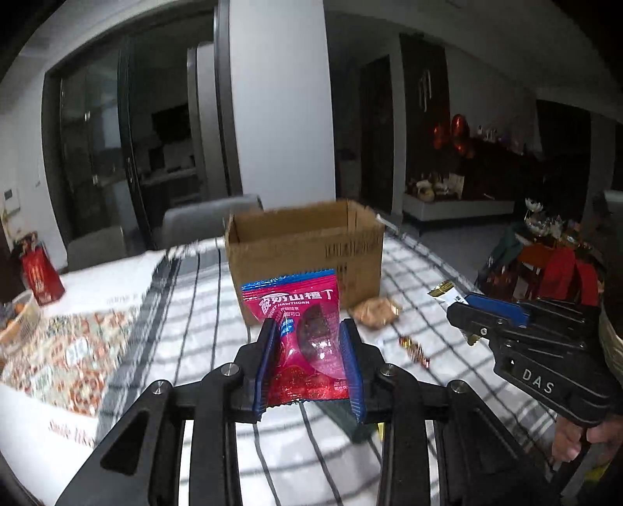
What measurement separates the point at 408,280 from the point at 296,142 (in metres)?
1.181

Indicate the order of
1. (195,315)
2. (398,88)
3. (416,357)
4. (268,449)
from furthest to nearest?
(398,88) → (195,315) → (416,357) → (268,449)

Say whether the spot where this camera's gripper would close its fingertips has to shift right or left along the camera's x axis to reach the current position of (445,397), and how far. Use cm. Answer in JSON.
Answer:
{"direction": "right", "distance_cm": 4.6}

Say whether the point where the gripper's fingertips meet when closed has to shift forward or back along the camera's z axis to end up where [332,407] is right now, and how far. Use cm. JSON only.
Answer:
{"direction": "forward", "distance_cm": 11.6}

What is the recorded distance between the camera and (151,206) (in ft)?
9.572

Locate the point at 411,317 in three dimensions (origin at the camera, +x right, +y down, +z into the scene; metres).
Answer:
(0.177, 0.090, 0.379)

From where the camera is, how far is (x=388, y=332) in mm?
356

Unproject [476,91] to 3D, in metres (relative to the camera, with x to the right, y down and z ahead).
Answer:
(2.184, -2.261, 1.901)

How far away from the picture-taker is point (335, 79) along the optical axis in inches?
112.86

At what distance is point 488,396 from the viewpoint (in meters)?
0.220

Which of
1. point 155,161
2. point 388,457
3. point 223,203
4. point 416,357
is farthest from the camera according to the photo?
point 155,161

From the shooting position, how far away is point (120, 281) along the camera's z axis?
540 millimetres

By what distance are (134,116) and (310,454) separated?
13.501 ft

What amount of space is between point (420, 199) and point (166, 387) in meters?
2.527

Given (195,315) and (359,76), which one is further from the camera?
(359,76)

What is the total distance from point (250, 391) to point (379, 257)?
0.325 m

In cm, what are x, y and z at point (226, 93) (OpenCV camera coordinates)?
(-47.6, -99.0, 106.6)

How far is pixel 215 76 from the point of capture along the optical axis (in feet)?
3.426

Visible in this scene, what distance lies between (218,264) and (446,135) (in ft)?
8.966

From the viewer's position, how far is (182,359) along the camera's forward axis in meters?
0.322

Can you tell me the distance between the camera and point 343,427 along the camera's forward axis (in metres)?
0.224

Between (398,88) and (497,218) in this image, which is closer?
(398,88)

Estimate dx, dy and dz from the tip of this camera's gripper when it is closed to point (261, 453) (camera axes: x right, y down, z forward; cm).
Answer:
(-5.2, 17.7, 7.3)

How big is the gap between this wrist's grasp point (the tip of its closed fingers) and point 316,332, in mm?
13

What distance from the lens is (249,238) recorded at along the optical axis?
0.454 m

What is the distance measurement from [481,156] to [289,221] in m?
3.114

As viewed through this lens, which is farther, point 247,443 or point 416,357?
point 416,357
